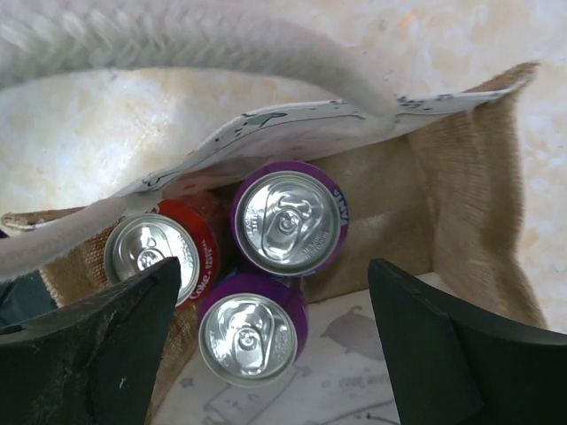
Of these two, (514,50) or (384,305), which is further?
(514,50)

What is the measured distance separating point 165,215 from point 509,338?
15.9 cm

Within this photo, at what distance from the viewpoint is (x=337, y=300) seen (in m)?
0.291

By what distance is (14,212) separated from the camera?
12.27 inches

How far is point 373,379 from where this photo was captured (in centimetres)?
19.6

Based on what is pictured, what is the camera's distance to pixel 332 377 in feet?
0.684

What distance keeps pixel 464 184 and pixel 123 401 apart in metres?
0.174

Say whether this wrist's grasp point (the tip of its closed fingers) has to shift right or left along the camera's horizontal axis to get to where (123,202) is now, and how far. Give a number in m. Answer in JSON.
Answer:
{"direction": "left", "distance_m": 0.062}

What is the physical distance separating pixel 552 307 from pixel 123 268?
329 mm

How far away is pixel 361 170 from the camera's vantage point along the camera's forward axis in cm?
28.3

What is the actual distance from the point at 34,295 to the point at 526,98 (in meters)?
0.447

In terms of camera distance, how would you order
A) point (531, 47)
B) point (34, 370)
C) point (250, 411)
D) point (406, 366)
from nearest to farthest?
point (34, 370) < point (406, 366) < point (250, 411) < point (531, 47)

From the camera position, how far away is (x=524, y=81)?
0.118 m

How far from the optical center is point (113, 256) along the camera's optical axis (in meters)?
0.181

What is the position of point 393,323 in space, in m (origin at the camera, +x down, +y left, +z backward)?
(0.036, -0.036, -0.114)

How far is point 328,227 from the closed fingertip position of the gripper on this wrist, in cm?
4.1

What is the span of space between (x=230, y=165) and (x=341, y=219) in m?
0.081

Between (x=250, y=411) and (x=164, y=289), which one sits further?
(x=250, y=411)

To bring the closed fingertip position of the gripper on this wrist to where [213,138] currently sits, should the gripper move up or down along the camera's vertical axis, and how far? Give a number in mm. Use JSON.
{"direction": "up", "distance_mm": 52}

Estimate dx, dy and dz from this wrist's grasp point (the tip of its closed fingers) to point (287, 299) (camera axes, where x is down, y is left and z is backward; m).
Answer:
(0.025, -0.006, -0.039)

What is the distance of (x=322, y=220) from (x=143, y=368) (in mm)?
105

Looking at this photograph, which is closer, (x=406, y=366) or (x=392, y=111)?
(x=406, y=366)

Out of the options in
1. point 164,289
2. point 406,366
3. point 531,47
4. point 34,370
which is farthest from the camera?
point 531,47

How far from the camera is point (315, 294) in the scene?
0.297m

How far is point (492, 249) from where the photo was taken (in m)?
0.151

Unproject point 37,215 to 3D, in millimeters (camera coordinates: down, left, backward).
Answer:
(0, 108, -151)

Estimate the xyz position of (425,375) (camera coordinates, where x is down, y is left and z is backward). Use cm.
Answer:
(4.2, -3.7, -9.0)
